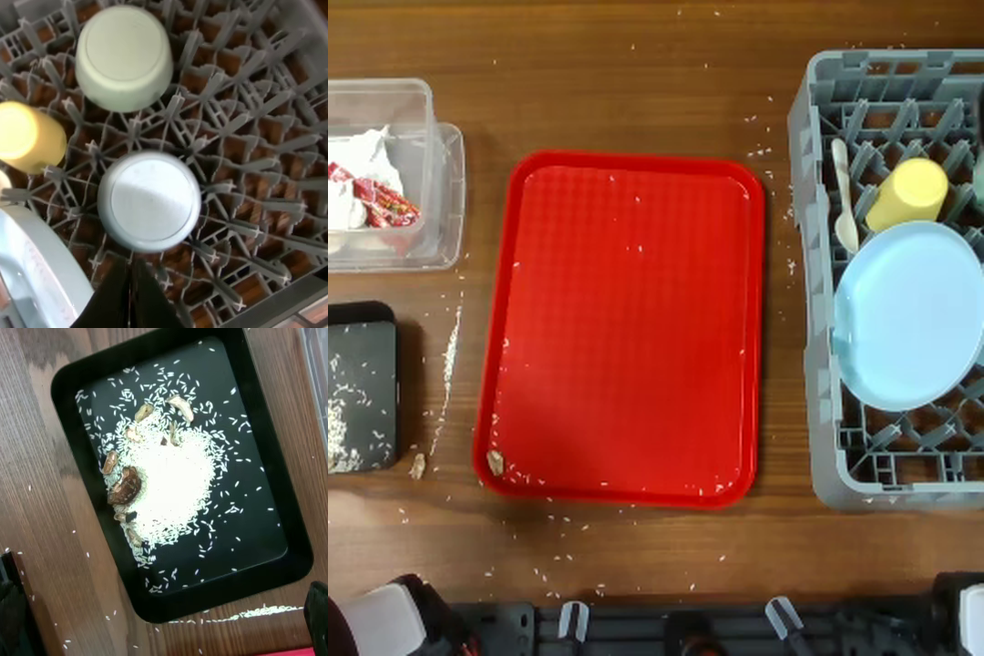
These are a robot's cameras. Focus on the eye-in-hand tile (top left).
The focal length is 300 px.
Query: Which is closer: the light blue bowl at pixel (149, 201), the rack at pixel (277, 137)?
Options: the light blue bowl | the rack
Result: the light blue bowl
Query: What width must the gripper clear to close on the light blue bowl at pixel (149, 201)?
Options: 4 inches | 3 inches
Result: 4 inches
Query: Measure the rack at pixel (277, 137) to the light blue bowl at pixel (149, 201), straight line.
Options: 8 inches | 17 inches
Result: 8 inches
